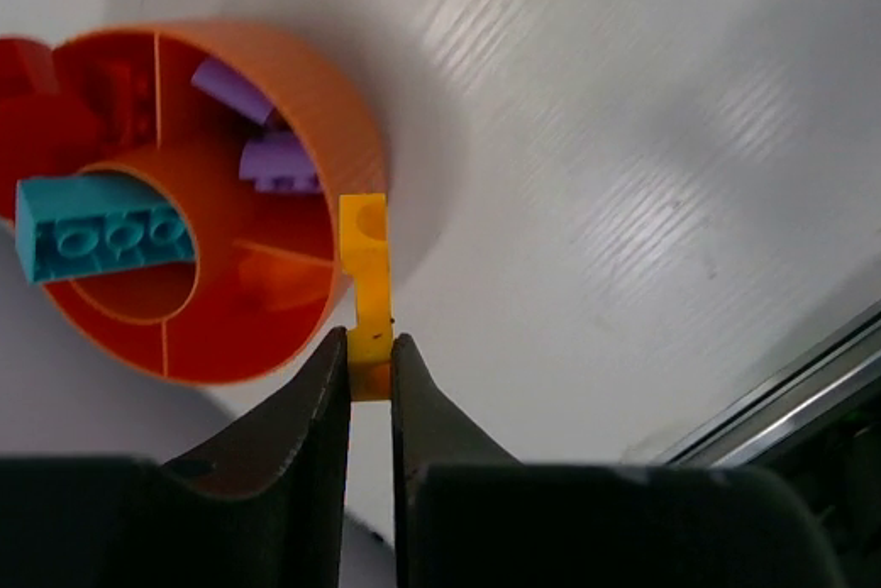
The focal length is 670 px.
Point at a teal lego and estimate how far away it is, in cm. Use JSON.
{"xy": [105, 231], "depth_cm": 23.5}
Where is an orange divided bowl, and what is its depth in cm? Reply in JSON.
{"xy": [309, 83], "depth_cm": 26.0}
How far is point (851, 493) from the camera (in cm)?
29.4
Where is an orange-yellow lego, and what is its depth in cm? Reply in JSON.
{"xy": [365, 253], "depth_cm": 13.4}
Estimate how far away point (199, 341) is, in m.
0.302
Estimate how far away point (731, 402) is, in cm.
31.2
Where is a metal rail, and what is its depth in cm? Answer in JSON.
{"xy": [825, 363], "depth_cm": 29.0}
